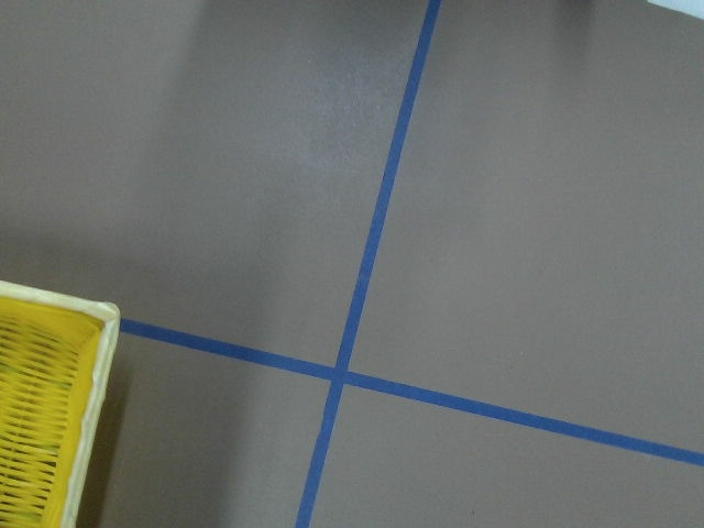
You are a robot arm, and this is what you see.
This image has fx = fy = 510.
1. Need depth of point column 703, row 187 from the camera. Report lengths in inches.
Point column 703, row 187 sits about 17.8 in away.
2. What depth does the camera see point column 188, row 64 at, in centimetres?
Point column 188, row 64 sits about 41.5 cm away.
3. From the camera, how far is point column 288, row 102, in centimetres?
Close to 42.0 cm.
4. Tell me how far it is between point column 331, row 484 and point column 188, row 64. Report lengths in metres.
Around 0.352 m.
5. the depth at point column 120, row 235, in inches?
Depth: 15.3 in.
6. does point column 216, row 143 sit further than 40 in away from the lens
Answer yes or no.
No
